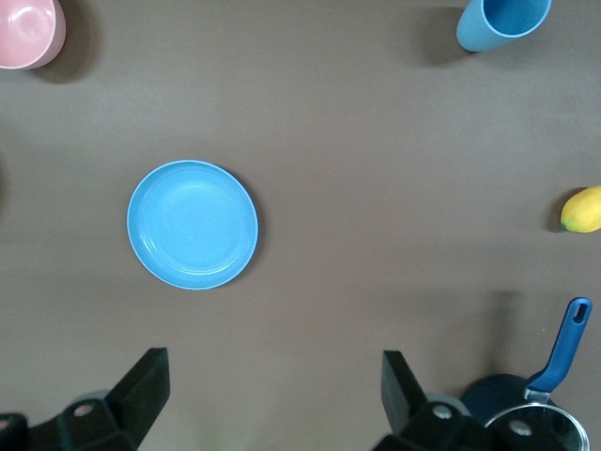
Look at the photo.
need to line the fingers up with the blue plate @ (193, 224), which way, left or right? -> left
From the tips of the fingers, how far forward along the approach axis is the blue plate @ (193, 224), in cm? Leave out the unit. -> 40.3
